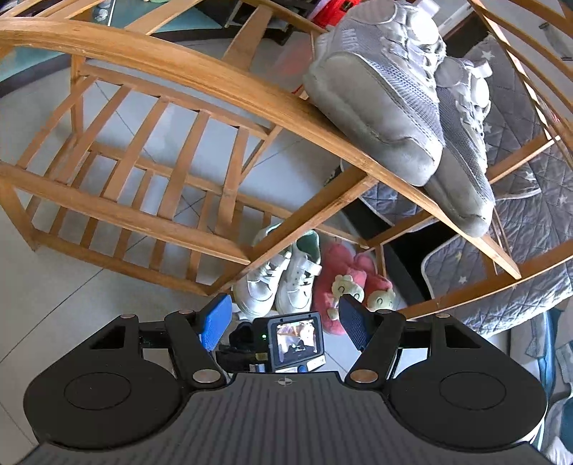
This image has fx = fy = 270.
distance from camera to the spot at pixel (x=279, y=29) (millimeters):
1011
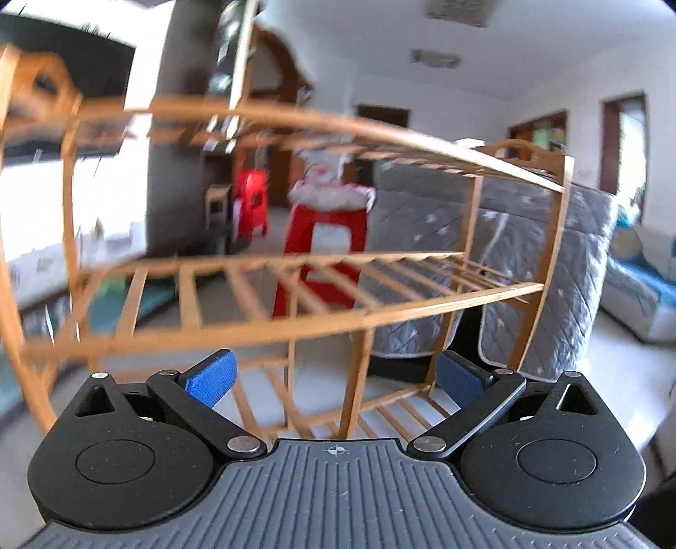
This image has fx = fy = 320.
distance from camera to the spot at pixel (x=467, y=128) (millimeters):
4339
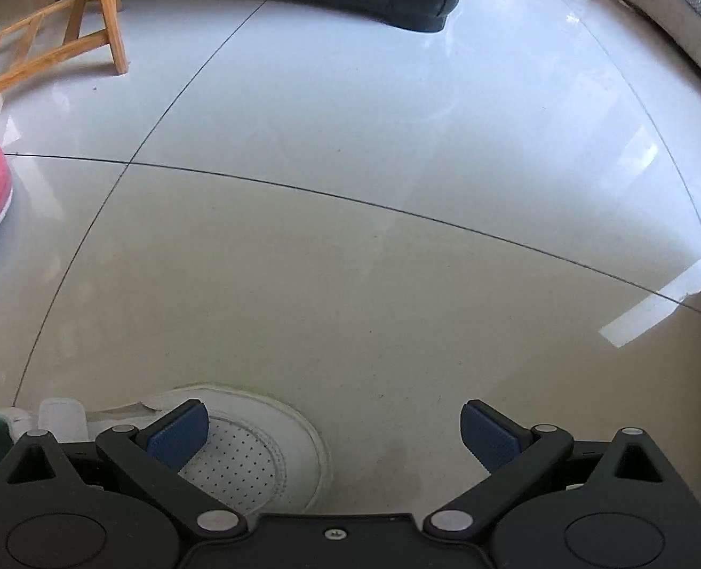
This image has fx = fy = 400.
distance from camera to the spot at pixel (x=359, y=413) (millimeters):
197
